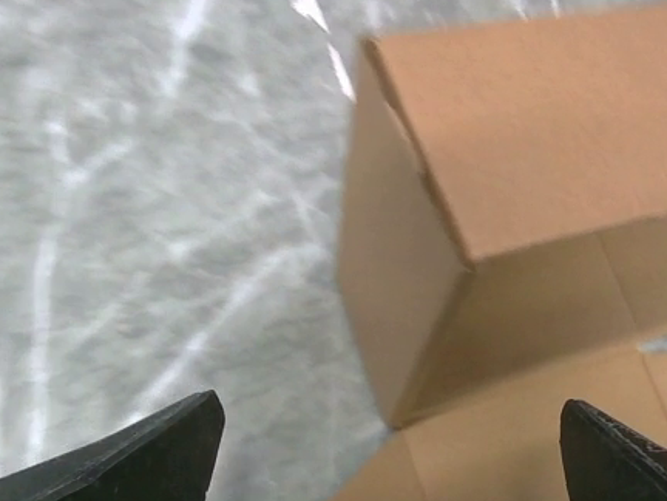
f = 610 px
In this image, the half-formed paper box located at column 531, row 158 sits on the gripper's right.
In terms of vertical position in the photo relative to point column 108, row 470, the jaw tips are further up.
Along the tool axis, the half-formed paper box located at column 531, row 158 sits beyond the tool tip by 2.5 cm.
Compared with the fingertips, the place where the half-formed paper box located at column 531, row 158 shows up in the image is higher.
